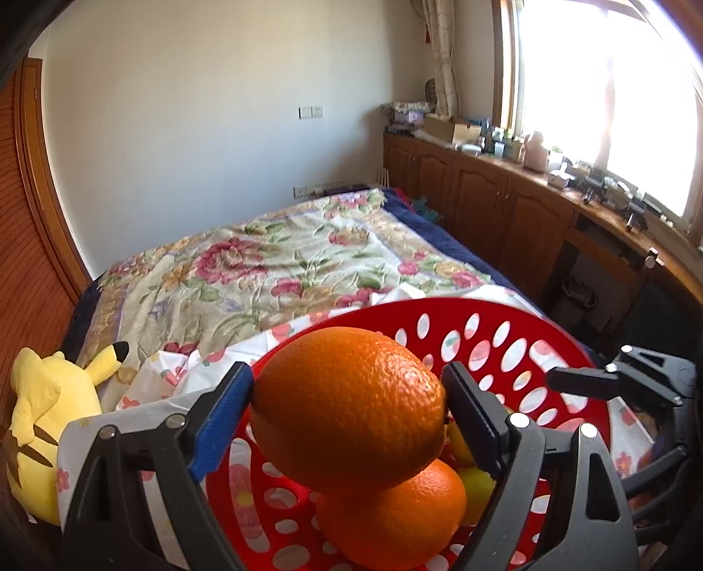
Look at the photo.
Operator: Need depth of the spot at (483, 251) from the camera. Round it.
Robot: Roughly 1.4 metres
Operator: Out of the spot at (436, 344) and the spot at (289, 151), which is closer in?
Robot: The spot at (436, 344)
Operator: Find the depth of the spot at (258, 397). Round it.
Robot: Roughly 0.1 metres
